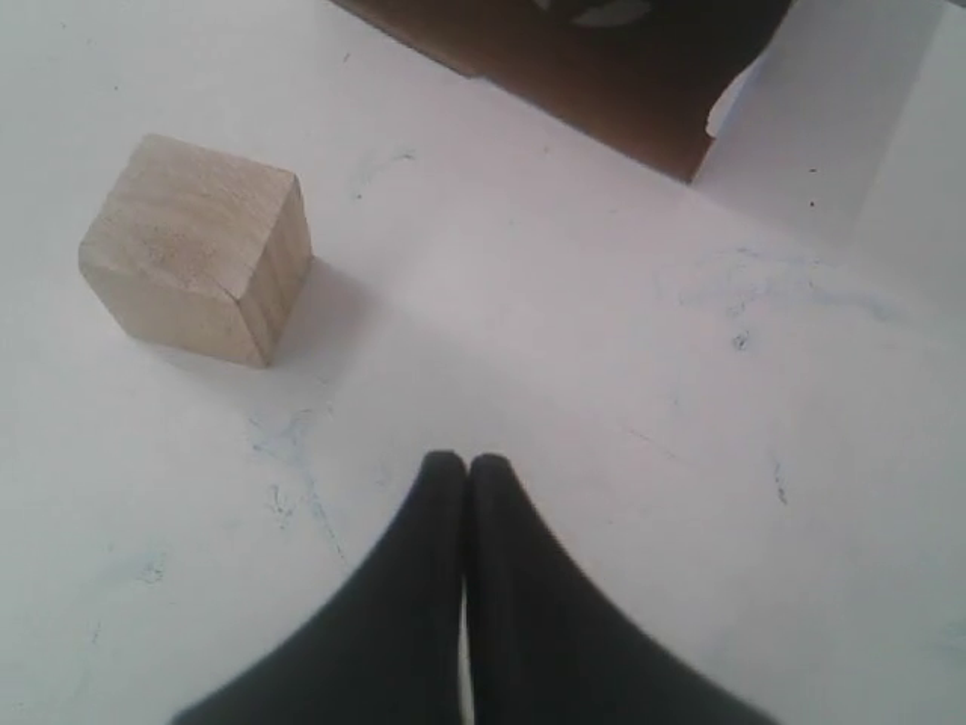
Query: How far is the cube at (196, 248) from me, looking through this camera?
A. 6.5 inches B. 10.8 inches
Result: B
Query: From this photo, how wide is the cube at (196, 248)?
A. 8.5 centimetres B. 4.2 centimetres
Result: A
